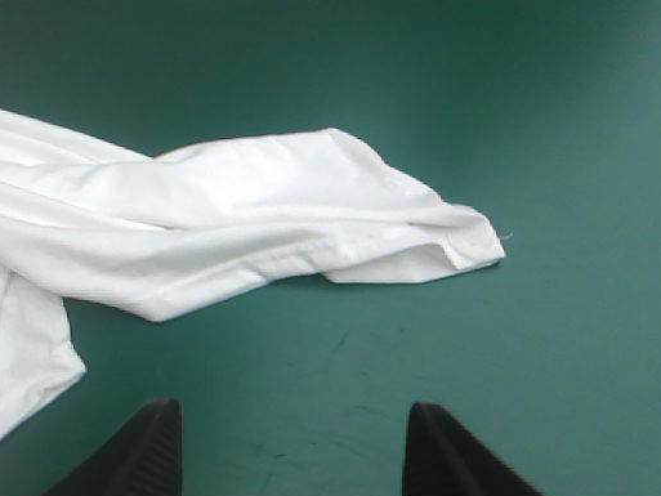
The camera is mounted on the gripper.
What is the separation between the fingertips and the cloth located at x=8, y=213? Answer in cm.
39.5 centimetres in a straight line.
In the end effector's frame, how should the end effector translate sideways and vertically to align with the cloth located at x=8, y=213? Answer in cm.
Go 20.0 centimetres left and 4.4 centimetres down.
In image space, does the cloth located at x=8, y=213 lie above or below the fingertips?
In the picture, the cloth located at x=8, y=213 is above the fingertips.
